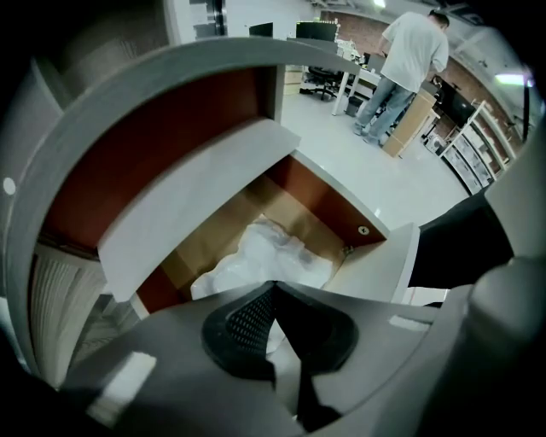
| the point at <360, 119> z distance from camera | 1142 mm. |
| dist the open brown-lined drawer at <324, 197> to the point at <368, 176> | 1196 mm. |
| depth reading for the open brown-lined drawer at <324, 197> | 124 mm. |
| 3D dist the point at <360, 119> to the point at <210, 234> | 1913 mm. |
